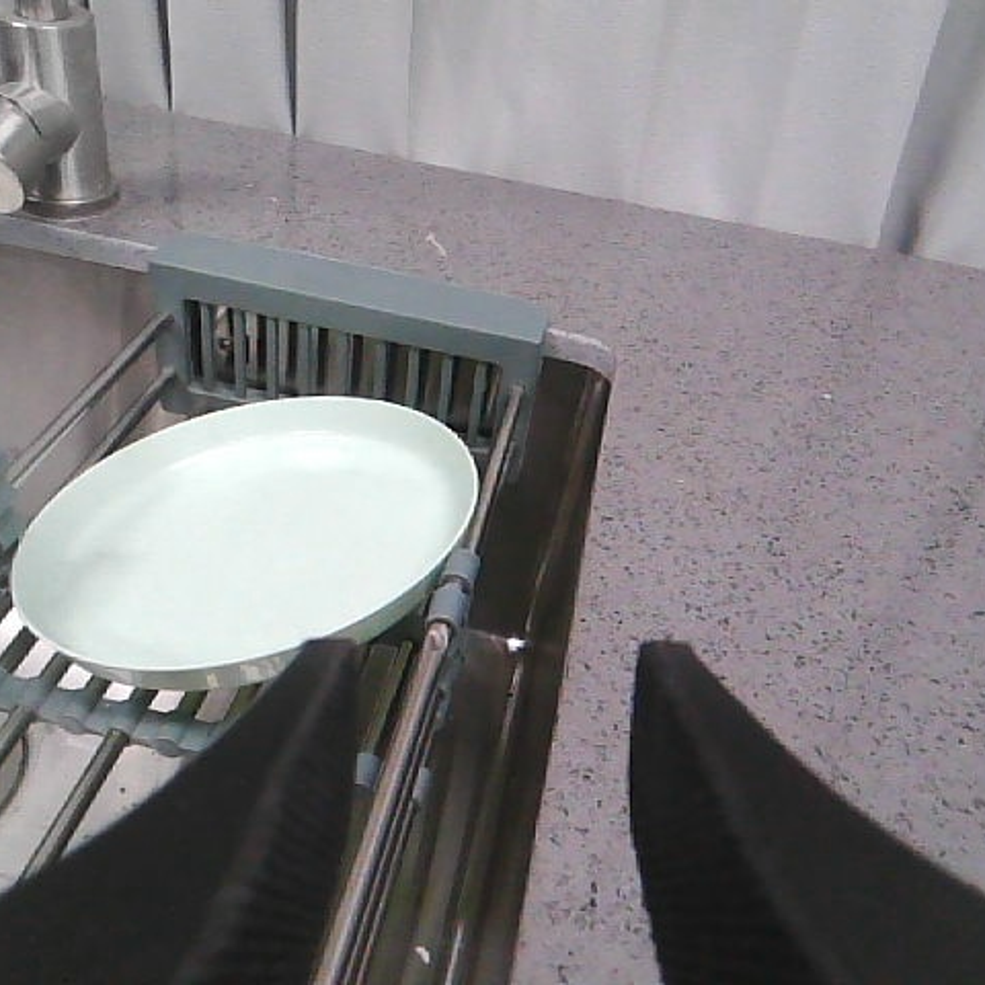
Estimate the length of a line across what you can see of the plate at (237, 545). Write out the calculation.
Real size ~ 17.8 cm
Opposite edges: (27, 625), (470, 457)
Size in the image = sqrt((470 - 27)**2 + (625 - 457)**2) = 474 px
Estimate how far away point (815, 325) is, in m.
0.53
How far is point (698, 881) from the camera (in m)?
0.09
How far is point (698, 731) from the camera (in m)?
0.10
